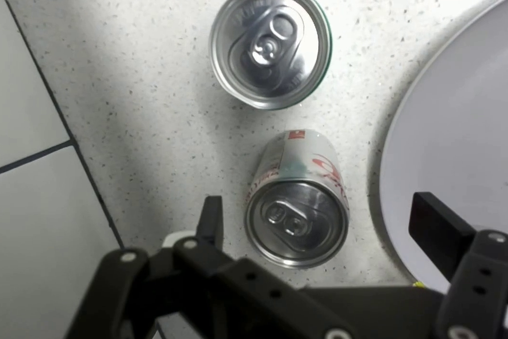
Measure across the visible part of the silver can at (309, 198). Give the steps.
Real span ≈ 5.1 cm
Edge pixels: (246, 198), (346, 198)
Span in pixels = 346 − 246 = 100 px
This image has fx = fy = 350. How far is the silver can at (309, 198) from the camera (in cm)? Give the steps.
Distance = focal length × real span ÷ span in pixels = 350 × 5.1 ÷ 100 = 17.8 cm
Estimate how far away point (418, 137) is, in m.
0.25
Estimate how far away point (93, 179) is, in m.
0.32
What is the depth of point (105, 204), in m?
0.32
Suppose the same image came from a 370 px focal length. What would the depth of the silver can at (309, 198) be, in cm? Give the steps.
Distance = focal length × real span ÷ span in pixels = 370 × 5.1 ÷ 100 = 18.9 cm
